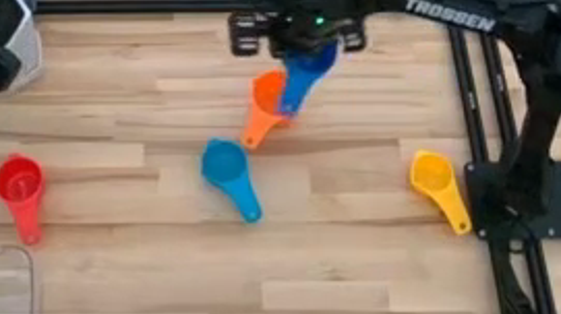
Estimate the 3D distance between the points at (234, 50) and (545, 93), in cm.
35.7
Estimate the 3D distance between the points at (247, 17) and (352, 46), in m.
0.15
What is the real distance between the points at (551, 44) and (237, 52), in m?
0.36
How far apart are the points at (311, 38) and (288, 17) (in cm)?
3.8
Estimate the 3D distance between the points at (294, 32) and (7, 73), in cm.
34.5
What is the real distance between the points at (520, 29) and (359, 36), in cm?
23.7
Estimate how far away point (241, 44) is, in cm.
83.4
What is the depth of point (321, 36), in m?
0.81
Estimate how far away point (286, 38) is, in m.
0.84
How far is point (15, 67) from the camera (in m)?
0.77
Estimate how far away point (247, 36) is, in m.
0.84
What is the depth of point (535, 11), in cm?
66.5
